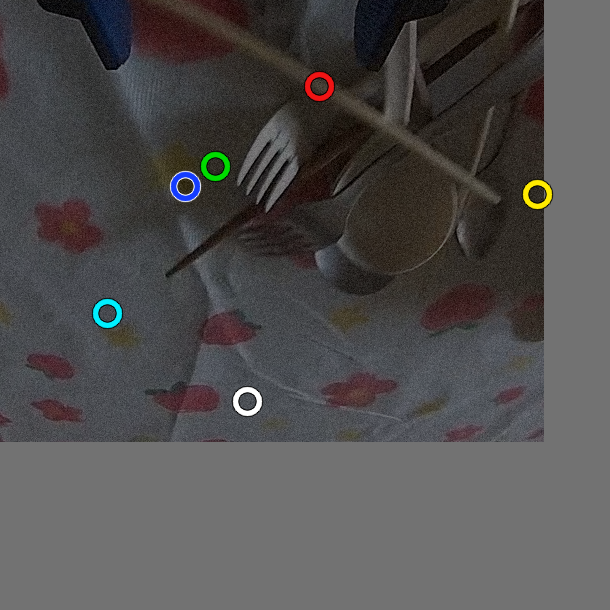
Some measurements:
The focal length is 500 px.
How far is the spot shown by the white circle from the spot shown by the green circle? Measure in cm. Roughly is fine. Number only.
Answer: 21
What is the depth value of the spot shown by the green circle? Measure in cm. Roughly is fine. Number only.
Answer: 21
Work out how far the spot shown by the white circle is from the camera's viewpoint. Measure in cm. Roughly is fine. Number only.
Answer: 35
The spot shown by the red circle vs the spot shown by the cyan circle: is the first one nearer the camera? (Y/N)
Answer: Y
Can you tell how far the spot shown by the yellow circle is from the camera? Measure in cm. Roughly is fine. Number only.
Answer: 23
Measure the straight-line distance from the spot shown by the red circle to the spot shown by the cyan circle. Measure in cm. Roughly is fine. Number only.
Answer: 18
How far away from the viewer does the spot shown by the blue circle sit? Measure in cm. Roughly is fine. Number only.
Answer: 21
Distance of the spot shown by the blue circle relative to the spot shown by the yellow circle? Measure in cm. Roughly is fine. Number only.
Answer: 18
